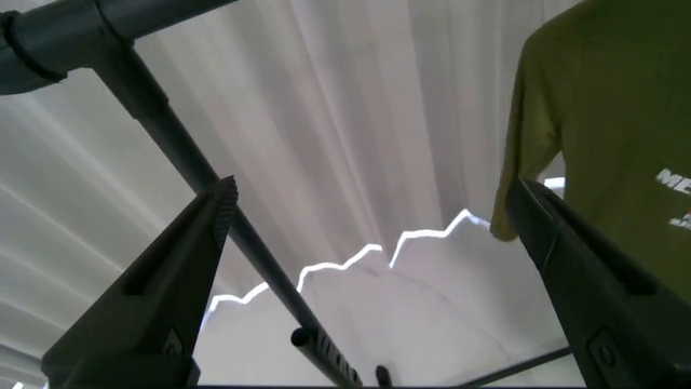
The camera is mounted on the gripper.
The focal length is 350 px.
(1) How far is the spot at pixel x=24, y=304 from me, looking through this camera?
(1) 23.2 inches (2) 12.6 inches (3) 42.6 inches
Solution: (3) 42.6 inches
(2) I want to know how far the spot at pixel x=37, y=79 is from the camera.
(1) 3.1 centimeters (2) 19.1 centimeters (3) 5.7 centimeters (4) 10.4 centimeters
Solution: (2) 19.1 centimeters
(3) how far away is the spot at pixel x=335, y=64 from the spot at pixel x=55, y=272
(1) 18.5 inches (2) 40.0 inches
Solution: (2) 40.0 inches
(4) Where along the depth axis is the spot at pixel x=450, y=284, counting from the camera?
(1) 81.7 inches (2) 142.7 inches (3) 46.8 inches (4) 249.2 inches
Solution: (3) 46.8 inches
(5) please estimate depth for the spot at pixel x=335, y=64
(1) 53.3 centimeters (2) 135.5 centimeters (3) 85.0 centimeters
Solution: (3) 85.0 centimeters
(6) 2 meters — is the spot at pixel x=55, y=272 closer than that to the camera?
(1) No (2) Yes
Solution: (2) Yes
